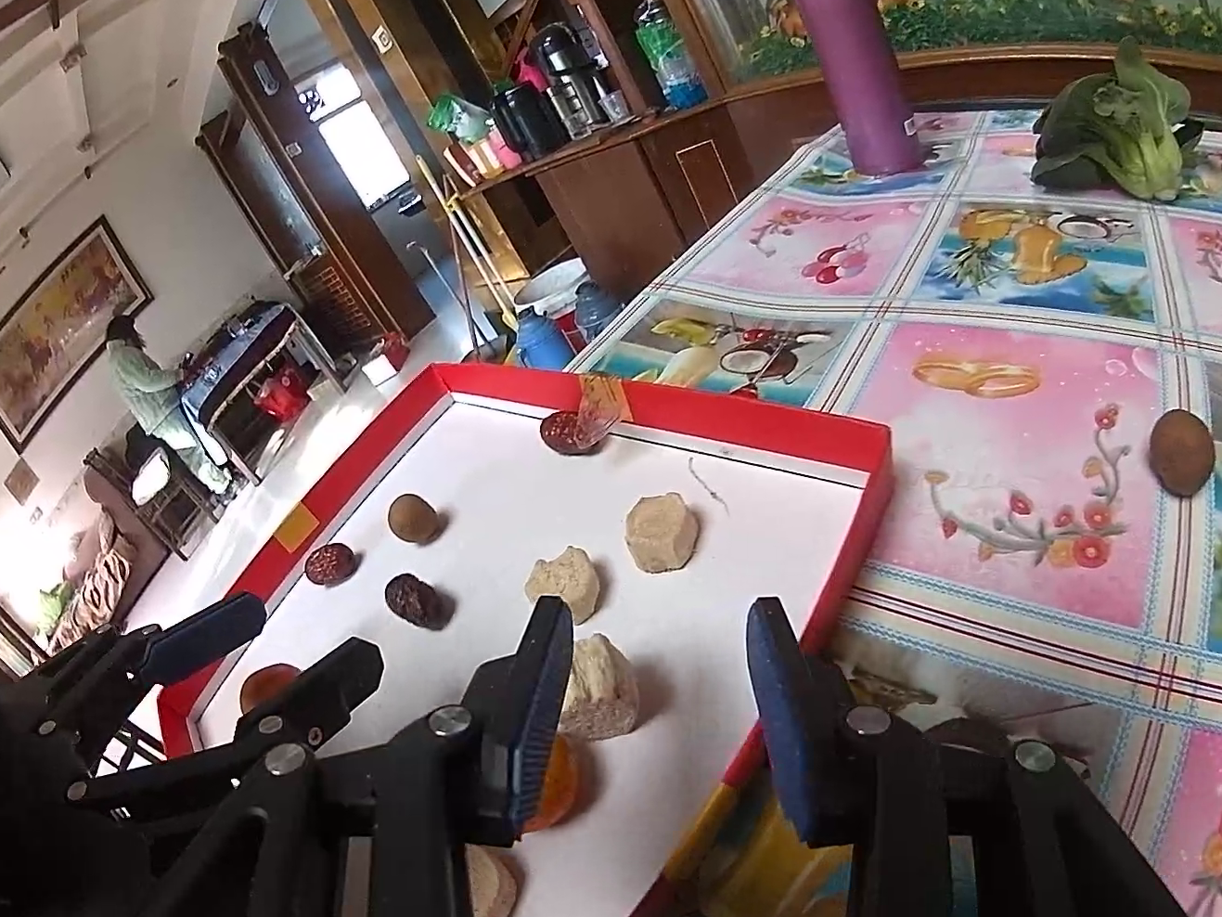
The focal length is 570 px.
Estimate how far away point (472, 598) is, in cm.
20.8
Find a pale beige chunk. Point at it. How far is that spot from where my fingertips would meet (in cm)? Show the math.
Where the fingertips would meet: at (663, 620), depth ≈ 12.9 cm
Pale beige chunk: at (662, 529), depth ≈ 18.3 cm
Ahead = object depth - fingertip depth = 18.3 - 12.9 = 5.4 cm
Right of the fingertips ≈ 0.0 cm
Down from the fingertips ≈ -1.5 cm
Straight-line distance = √(ahead² + right² + down²) = √(5.4² + 0.0² + (-1.5)²) = 5.6 cm
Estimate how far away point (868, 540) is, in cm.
16.0
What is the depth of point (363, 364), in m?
3.433
